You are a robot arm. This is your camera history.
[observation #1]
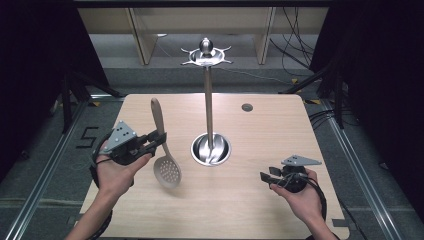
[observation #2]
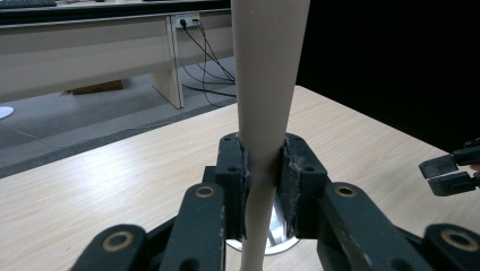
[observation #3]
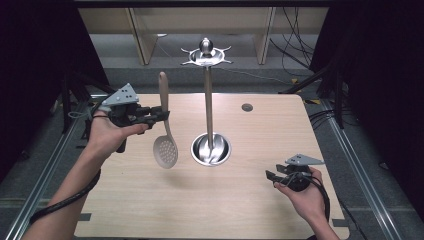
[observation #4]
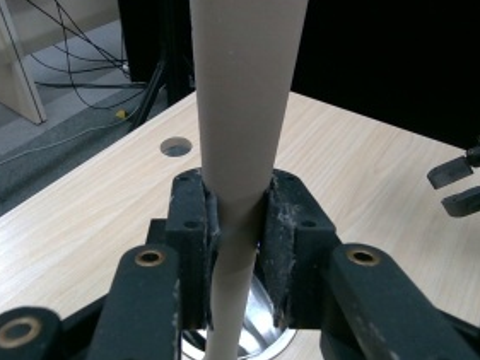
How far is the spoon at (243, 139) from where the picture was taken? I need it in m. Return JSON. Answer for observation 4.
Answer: {"estimate_m": 0.081}
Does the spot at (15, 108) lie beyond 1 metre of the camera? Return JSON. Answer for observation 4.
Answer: {"estimate": true}
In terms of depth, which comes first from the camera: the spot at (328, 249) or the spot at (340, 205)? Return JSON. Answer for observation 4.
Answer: {"estimate": "spot at (328, 249)"}
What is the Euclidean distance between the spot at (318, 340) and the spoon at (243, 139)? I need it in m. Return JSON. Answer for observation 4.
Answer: {"estimate_m": 0.329}
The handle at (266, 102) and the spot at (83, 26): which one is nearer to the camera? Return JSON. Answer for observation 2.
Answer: {"estimate": "handle at (266, 102)"}
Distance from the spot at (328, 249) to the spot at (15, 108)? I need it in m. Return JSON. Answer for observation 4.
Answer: {"estimate_m": 1.871}
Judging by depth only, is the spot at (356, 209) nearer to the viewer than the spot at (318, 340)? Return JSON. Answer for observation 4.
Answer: {"estimate": false}
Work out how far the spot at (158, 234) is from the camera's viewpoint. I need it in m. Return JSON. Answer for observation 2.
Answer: {"estimate_m": 0.066}
